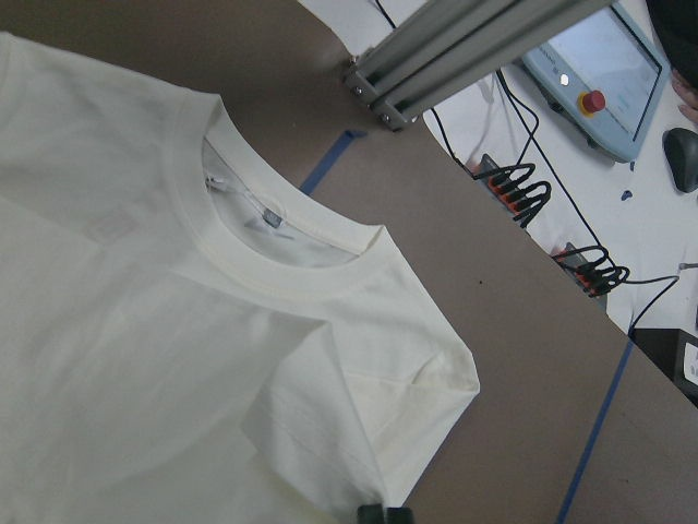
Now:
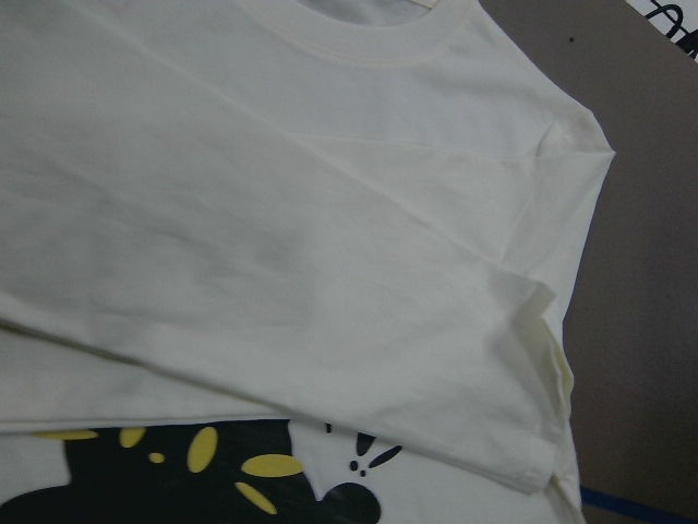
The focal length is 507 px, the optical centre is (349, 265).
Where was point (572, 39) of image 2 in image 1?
[481, 282]
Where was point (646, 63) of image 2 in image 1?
[541, 309]
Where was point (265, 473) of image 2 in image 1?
out of view
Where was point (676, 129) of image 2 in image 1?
[553, 367]
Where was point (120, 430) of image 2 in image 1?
out of view
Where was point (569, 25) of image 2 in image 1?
[478, 273]
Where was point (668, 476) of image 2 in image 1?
out of view
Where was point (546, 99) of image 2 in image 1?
[437, 334]
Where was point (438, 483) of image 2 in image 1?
out of view
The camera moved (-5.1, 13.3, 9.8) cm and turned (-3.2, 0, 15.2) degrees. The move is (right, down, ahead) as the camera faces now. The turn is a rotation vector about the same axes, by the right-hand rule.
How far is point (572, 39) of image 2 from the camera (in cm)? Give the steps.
Same point in image 1: (481, 282)
Lens distortion: small
With the camera's turn undone = (481, 282) rotated by (3.2, 0, -15.2) degrees = (477, 219)
Disparity in y = 219 − 39 = 180 px
Pixels from centre = 219 − 265 = -46 px
Depth = (focal length × move down − pixels from centre × move ahead) / disparity = (507 × 13.3 − (-46) × 9.8) / 180 = (6743.1 − (-450.8)) / 180 = 7193.9 / 180 = 40.0 cm
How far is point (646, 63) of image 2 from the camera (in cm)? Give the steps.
Same point in image 1: (541, 309)
Lens distortion: small
With the camera's turn undone = (541, 309) rotated by (3.2, 0, -15.2) degrees = (542, 229)
Disparity in y = 229 − 63 = 166 px
Pixels from centre = 229 − 265 = -36 px
Depth = (focal length × move down − pixels from centre × move ahead) / disparity = (507 × 13.3 − (-36) × 9.8) / 166 = (6743.1 − (-352.8)) / 166 = 7095.9 / 166 = 42.7 cm
